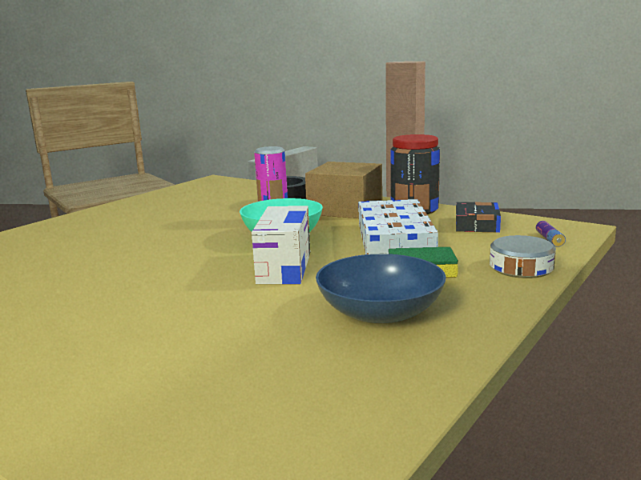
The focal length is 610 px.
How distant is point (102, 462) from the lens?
48.3 cm

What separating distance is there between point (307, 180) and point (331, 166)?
7.5 cm

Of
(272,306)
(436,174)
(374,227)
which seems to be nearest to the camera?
(272,306)

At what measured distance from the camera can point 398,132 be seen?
2.529 meters

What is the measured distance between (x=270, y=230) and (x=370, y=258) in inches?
5.33

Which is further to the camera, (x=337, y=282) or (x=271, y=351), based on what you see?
(x=337, y=282)

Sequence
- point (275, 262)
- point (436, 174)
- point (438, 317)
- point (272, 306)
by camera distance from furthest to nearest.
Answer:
1. point (436, 174)
2. point (275, 262)
3. point (272, 306)
4. point (438, 317)

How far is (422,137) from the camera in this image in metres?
1.106

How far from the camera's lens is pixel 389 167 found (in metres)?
2.600

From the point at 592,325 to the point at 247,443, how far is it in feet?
6.329

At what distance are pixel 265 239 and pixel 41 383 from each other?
0.319 meters

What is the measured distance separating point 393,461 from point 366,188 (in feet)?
2.243

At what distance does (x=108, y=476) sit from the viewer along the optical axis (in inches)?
18.38

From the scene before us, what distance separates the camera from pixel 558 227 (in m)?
1.010

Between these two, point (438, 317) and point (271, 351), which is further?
point (438, 317)

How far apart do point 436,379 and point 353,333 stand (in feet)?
0.412

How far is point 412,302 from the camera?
652 mm

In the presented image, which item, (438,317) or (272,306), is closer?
(438,317)

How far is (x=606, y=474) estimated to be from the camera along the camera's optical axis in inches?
55.87

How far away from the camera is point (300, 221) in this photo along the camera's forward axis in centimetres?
83.8

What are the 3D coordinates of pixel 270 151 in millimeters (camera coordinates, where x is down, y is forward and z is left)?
(-151, 1041, 85)

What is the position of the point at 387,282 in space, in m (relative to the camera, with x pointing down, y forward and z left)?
(0.053, 0.776, -0.085)

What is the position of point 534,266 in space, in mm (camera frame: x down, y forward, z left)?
(34, 798, -279)
